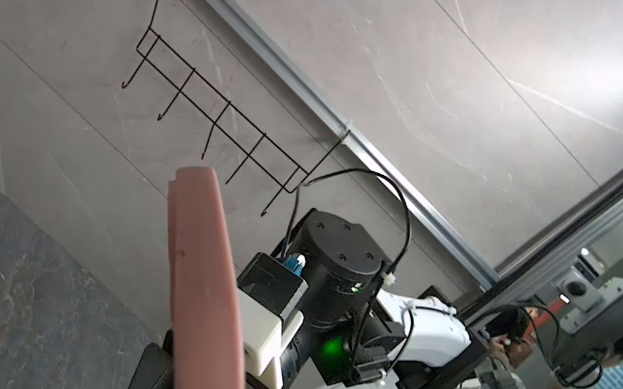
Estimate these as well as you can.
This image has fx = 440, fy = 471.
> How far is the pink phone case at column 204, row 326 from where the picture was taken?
6.6 centimeters
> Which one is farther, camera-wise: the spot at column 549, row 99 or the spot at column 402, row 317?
the spot at column 549, row 99
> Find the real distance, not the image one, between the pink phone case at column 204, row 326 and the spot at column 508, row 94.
78.1 centimeters
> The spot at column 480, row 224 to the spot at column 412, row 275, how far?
13.3 centimeters
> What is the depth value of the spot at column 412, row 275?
82.8 centimeters
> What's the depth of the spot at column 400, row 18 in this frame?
73.0 centimeters
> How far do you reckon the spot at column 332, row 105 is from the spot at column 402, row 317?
36.4 centimeters
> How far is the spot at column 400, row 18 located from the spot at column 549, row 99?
25.3 centimeters
